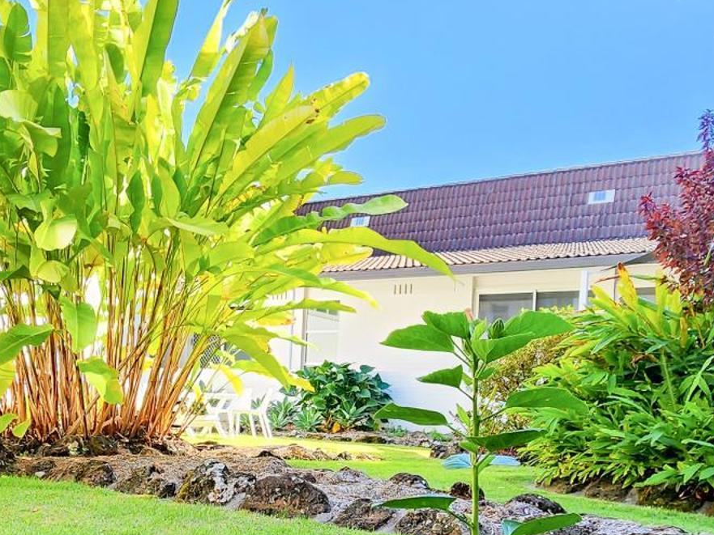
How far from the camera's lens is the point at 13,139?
3722 millimetres

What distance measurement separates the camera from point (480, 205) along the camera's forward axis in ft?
42.3

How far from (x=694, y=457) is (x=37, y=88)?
3.96m

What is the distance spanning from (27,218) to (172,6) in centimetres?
133

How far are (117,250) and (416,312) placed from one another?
8.24 m

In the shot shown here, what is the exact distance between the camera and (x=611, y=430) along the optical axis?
439cm

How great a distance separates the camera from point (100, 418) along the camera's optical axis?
14.7ft

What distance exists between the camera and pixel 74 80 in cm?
422

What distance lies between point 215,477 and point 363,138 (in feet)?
8.29

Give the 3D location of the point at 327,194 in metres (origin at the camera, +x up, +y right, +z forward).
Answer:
(1.48, -0.60, 15.91)

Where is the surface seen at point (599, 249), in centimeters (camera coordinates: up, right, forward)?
(22, 337, 1030)

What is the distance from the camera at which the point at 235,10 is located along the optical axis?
6015 millimetres

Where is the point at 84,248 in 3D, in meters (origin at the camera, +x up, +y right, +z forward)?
(0.09, -1.41, 3.94)

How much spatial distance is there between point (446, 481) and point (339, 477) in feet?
3.37

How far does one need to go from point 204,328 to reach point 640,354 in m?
2.80

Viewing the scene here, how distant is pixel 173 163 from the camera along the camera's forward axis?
14.8 ft

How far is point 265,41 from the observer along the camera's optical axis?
155 inches

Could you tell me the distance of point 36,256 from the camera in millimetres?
3538
